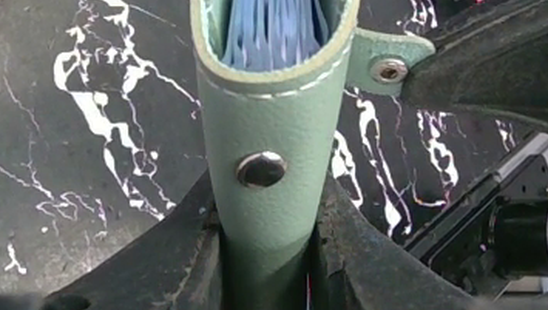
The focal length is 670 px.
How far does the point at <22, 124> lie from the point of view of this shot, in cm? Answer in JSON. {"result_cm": 32.9}
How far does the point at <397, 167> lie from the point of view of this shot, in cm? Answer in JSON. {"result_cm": 50.1}
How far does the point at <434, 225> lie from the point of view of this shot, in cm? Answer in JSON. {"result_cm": 52.0}
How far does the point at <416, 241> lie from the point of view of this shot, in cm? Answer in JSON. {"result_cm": 50.6}
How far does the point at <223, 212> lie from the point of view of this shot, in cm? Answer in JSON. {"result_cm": 10.0}
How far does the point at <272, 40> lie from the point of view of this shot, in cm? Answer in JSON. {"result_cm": 9.1}
